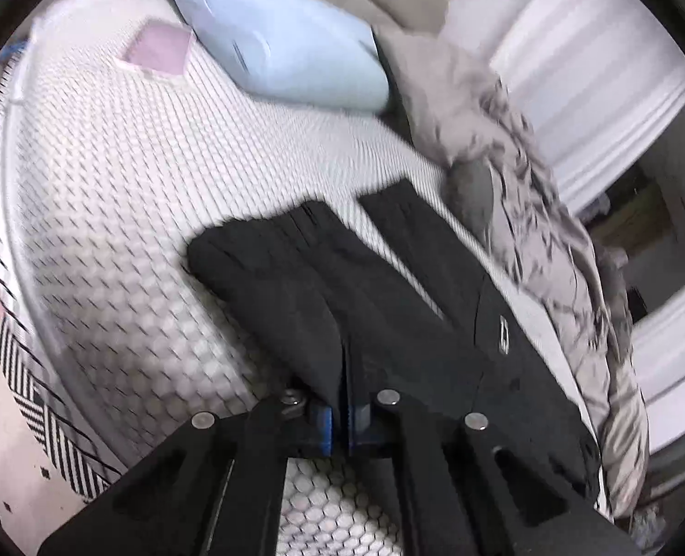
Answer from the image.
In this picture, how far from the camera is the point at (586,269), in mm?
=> around 597 mm
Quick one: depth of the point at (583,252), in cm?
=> around 61.4 cm
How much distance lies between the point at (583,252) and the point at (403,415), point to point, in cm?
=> around 89.6 cm
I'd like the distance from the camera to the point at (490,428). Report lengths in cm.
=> around 6.4 cm
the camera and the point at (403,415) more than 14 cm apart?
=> no
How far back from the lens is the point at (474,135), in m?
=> around 0.518 m
